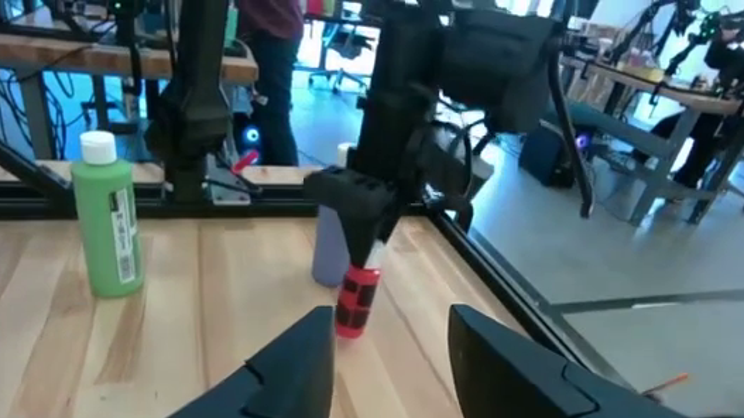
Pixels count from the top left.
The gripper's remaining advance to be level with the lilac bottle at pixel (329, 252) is 39.2 centimeters.
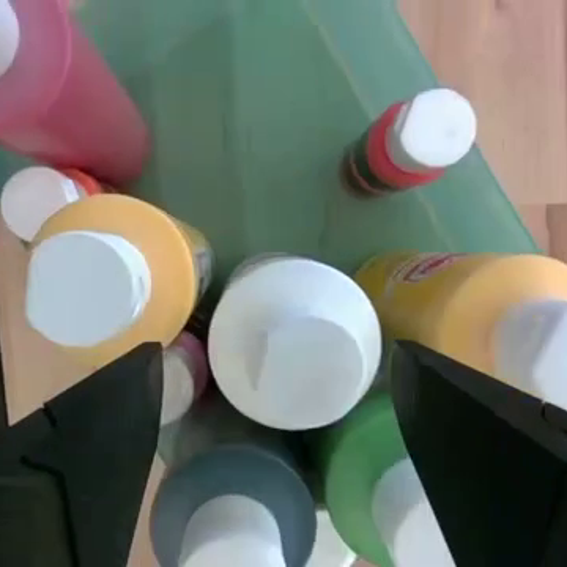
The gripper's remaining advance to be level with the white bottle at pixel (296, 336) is 1.2 centimeters.
